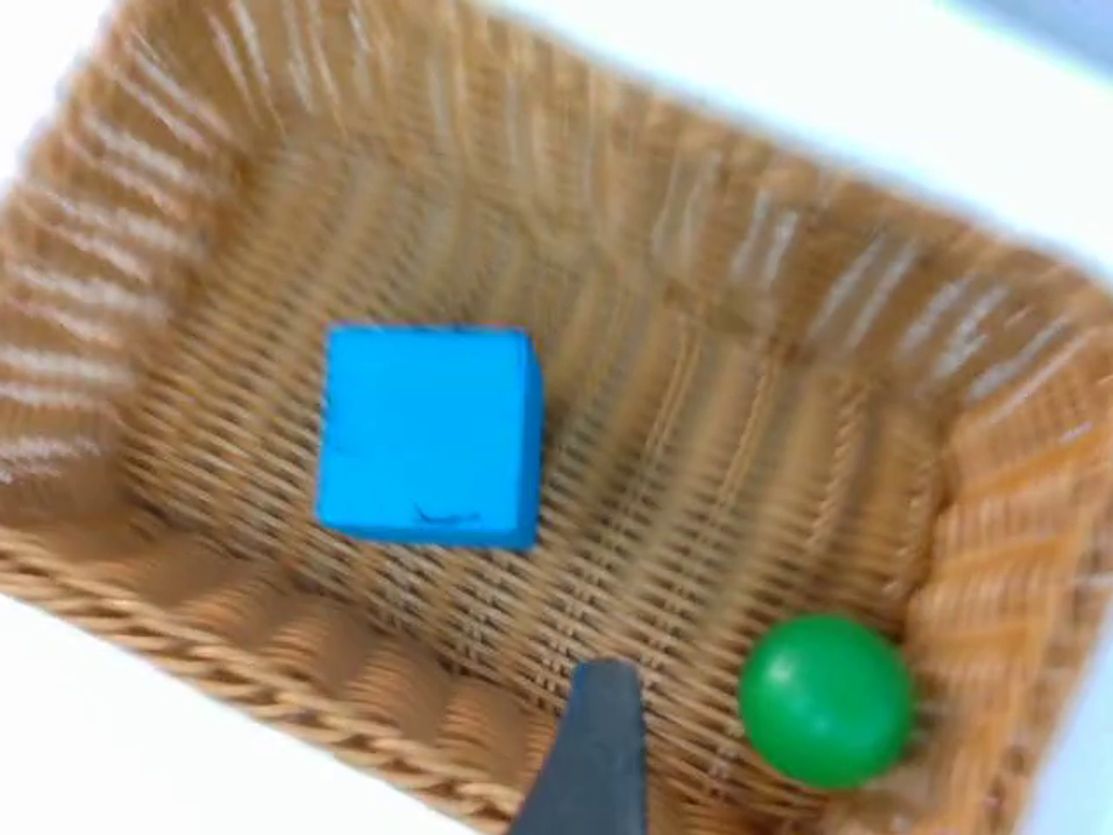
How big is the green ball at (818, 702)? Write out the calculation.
Actual size ≈ 4.4 cm
Opposite edges: (739, 702), (913, 702)
Size in the image = 913 - 739 = 174 px
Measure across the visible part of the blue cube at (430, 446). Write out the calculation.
Actual size ≈ 5.7 cm
Opposite edges: (426, 544), (437, 327)
Size in the image = sqrt((437 - 426)^2 + (544 - 327)^2) = 217 px
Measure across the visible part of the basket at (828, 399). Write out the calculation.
Actual size ≈ 18.5 cm
Opposite edges: (393, 781), (686, 110)
Size in the image = sqrt((686 - 393)^2 + (781 - 110)^2) = 732 px
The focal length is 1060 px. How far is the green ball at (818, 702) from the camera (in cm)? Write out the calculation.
Depth = focal length * actual size / size in the image = 1060 * 4.4 / 174 = 26.8 cm
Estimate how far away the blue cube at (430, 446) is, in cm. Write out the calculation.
Depth = focal length * actual size / size in the image = 1060 * 5.7 / 217 = 27.8 cm
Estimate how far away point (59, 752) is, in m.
0.329
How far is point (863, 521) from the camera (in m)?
0.315
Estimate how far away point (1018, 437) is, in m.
0.290
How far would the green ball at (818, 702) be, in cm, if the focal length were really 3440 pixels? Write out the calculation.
Depth = focal length * actual size / size in the image = 3440 * 4.4 / 174 = 87.0 cm
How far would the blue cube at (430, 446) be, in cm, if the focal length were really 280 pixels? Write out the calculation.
Depth = focal length * actual size / size in the image = 280 * 5.7 / 217 = 7.4 cm
